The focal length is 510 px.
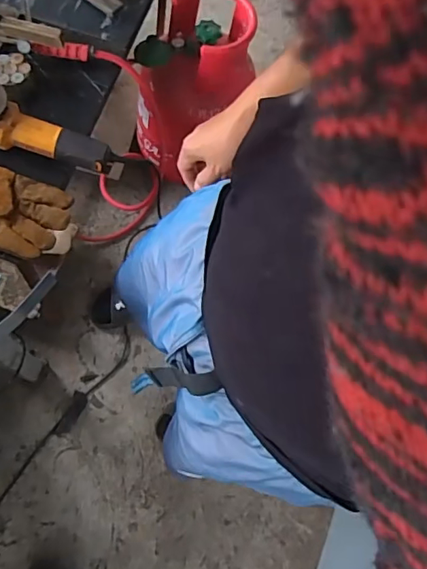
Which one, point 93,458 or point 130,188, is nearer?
point 93,458

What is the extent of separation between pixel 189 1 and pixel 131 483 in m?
1.17

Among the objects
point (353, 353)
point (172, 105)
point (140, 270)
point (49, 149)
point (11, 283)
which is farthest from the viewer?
point (11, 283)

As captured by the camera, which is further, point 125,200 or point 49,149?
point 125,200

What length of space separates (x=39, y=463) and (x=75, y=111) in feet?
2.89

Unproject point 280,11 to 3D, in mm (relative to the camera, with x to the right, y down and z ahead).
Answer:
(246, -1007, 1822)

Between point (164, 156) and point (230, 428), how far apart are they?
0.98 m

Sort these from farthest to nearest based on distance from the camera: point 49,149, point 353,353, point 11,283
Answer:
point 11,283, point 49,149, point 353,353

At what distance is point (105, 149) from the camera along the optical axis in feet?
2.84

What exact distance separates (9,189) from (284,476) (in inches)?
24.73

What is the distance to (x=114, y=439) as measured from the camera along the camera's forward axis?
133.5cm

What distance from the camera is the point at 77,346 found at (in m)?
1.39

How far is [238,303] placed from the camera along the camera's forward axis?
0.38m

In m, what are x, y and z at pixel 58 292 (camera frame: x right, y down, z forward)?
(-0.430, 0.021, 1.388)

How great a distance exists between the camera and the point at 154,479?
1341 mm

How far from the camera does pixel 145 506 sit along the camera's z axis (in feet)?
4.33

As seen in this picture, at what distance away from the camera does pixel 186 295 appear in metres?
0.55

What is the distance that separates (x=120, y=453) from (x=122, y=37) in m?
1.00

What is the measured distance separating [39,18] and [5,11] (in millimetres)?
68

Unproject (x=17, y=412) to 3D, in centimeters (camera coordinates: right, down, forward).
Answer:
(-50.8, 32.7, 131.0)

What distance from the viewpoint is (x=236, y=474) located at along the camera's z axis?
1.829ft

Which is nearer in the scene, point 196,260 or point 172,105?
point 196,260

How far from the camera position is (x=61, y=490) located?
129.9cm
